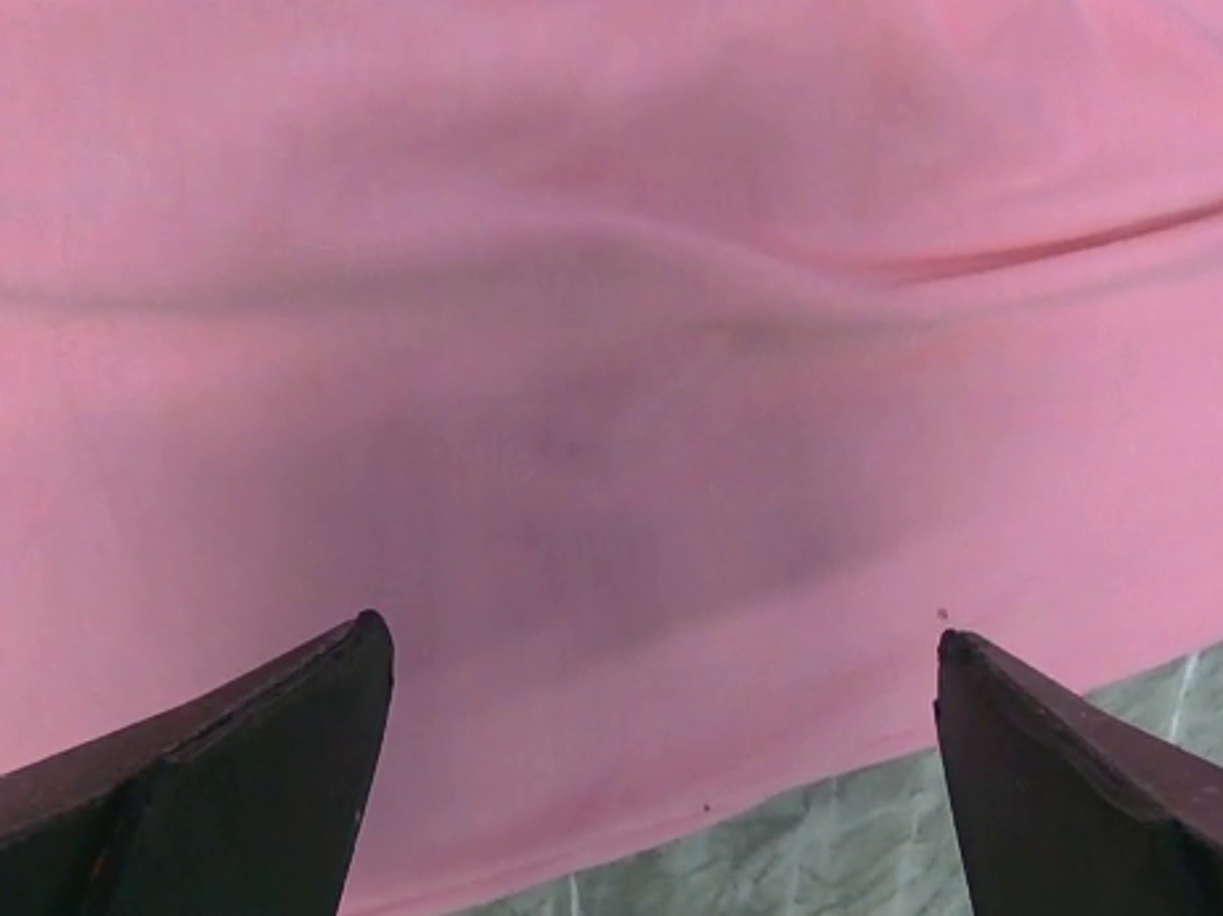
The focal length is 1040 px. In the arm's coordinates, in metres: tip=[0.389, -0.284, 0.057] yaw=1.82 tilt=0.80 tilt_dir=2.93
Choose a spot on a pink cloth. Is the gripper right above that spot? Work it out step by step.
Pink cloth: at (705, 281)
Going straight down, the gripper lands at: (574, 586)
Offset right in the picture ~ 0.023 m
Offset up in the picture ~ 0.054 m
Picture right, in the arm's axes = (cos(yaw), sin(yaw)) = (cos(1.82), sin(1.82)) = (-0.247, 0.969)
Picture up, in the arm's axes = (-sin(yaw), cos(yaw)) = (-0.969, -0.247)
Move = offset right * picture right + offset up * picture up = 0.023 * (-0.247, 0.969) + 0.054 * (-0.969, -0.247) = (-0.058, 0.009) m
Goal = tip + move = (0.389, -0.284) + (-0.058, 0.009) = (0.331, -0.275) m
Length of the move = sqrt((-0.058)**2 + 0.009**2) = 0.059 m
Lined up (within 0.02 m)? 0.059 >= 0.02, so no
